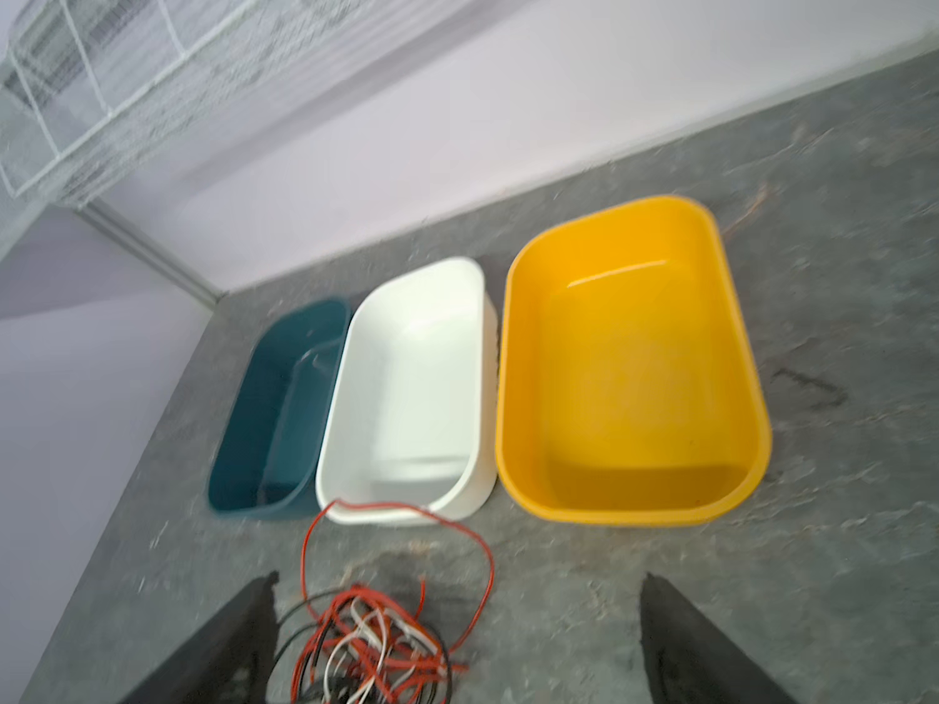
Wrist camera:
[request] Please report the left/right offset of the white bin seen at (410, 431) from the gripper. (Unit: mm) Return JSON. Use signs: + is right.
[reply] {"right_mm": -44}
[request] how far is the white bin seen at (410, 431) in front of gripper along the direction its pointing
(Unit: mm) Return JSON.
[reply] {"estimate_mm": 295}
